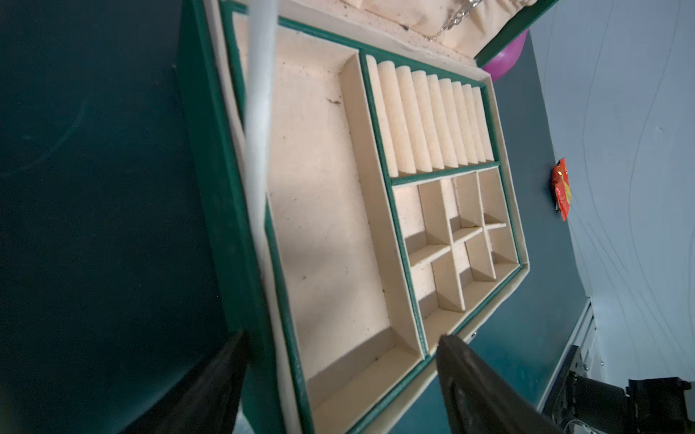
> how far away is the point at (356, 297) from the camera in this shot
5.0 in
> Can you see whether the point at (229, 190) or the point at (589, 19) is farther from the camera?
The point at (589, 19)
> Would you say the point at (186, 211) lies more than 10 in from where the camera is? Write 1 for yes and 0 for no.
0
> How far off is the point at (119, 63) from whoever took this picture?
4.1 in
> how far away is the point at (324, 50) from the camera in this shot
4.6 in
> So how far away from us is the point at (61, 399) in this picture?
3.3 in
